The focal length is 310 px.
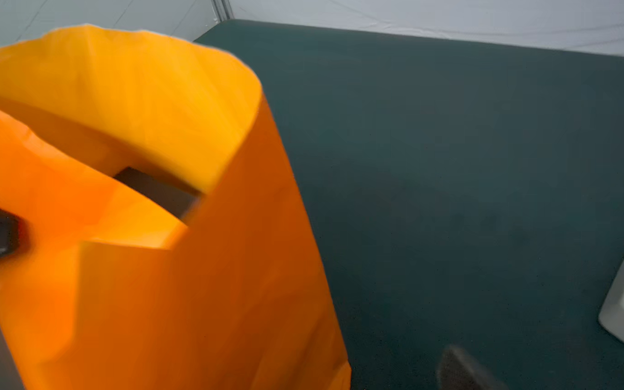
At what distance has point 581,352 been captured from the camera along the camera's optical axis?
215 millimetres

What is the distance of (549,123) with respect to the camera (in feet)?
1.163

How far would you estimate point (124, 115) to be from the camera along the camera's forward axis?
0.142 metres

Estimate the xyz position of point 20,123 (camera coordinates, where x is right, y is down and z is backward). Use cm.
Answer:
(-11.2, -2.6, -10.6)

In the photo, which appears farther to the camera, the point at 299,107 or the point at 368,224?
the point at 299,107

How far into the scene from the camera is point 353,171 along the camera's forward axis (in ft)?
1.135

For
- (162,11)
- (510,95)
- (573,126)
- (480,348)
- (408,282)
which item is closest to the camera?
(480,348)

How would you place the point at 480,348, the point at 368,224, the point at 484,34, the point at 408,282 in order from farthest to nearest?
the point at 484,34 > the point at 368,224 > the point at 408,282 > the point at 480,348

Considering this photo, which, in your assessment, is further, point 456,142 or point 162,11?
point 162,11

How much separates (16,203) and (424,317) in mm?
253

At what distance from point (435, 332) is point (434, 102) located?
275mm

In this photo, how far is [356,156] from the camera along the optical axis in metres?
0.361

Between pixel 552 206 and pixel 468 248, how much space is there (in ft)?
0.276

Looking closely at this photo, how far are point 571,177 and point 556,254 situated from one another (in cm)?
8.7

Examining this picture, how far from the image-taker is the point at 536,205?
291 mm

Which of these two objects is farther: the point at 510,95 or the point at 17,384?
the point at 510,95

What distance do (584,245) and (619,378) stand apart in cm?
9.0

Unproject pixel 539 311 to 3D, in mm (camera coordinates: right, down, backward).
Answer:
(156, 75, -234)

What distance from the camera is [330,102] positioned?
44.3cm

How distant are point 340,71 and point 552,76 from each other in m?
0.267

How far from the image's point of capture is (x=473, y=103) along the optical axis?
0.396m

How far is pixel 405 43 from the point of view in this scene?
525 millimetres

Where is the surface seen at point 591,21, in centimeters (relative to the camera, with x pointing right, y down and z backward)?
(31.7, -18.6, -38.8)
